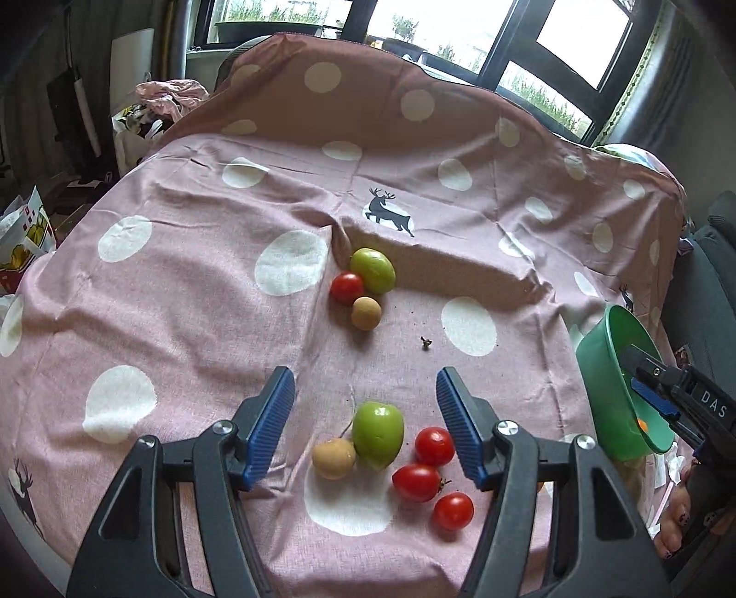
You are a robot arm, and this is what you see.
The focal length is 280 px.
If the image were displayed upside down on a monitor, which of the tomato near (433, 445) or the green fruit near (376, 273) would a viewer see further down the screen?
[a] the green fruit
[b] the tomato
[a] the green fruit
Which of the green fruit near (376, 273) or the tomato near (433, 445) would a wiper moving downward from the image's top border reach sooner?
[a] the tomato
[b] the green fruit
[b] the green fruit
Comparing closeness to the camera, which of these claims is a mistake: the tomato near (433, 445) is nearer or the green fruit near (376, 273) is nearer?
[a] the green fruit is nearer
[b] the tomato is nearer
[a] the green fruit is nearer
